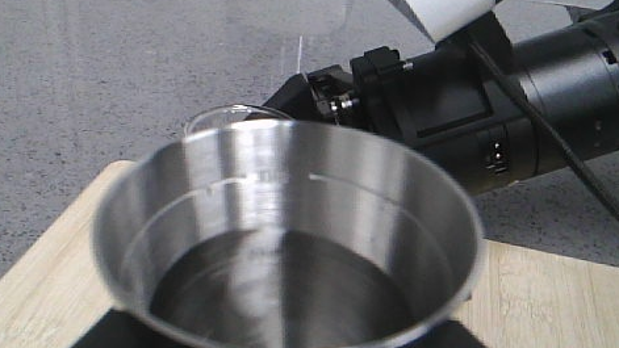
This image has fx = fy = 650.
Q: Estimate how far from the lens the wooden board at pixel (601, 335) is. A rough figure will do.
A: The camera is 26cm from the wooden board at pixel (601, 335).
Q: To center the gripper on the wooden board at pixel (601, 335), go left or right?
A: I'd say right.
Q: Determine, in the wrist camera frame, whether the TCP must shift up or down to point straight at the wooden board at pixel (601, 335).
A: Down, as the camera sees it.
